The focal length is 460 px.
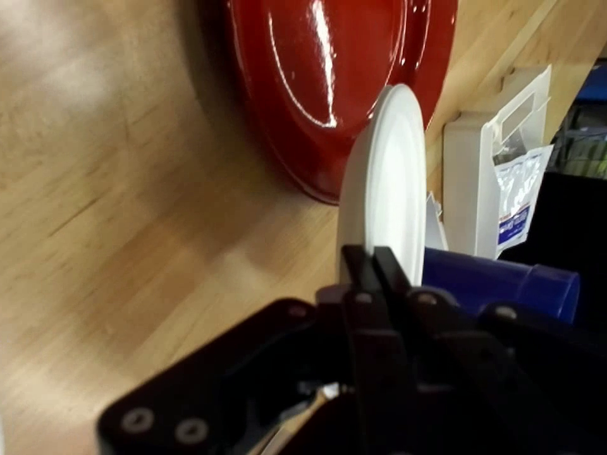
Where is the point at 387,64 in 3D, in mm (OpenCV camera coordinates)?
(64, -124, 356)

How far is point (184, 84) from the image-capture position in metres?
0.221

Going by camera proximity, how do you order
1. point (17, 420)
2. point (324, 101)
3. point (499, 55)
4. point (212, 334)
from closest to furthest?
point (17, 420), point (212, 334), point (324, 101), point (499, 55)

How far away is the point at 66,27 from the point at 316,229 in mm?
205

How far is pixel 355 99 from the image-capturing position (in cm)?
33.2

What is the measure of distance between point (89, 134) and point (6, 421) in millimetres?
125

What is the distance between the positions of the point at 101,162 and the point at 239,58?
0.256ft

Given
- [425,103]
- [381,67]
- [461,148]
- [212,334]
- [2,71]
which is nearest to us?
[2,71]

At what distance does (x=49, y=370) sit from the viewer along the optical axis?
19.9cm

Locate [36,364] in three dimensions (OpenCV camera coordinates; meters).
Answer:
(-0.114, 0.059, 0.194)

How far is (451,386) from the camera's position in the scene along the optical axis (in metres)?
0.098

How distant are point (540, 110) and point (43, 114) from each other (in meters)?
0.603

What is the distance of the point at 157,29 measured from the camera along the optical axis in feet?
0.671

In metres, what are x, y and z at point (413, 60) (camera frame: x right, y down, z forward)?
(0.088, -0.134, 0.375)

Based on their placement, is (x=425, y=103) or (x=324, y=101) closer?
(x=324, y=101)

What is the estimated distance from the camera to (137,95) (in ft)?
0.666

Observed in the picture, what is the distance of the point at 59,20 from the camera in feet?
0.564

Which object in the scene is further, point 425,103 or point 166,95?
point 425,103

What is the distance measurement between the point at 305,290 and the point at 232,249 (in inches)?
3.53

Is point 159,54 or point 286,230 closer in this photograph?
point 159,54

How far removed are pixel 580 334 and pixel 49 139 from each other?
0.187 metres

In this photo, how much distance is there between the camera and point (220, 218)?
259 mm

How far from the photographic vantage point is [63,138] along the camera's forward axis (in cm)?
18.2
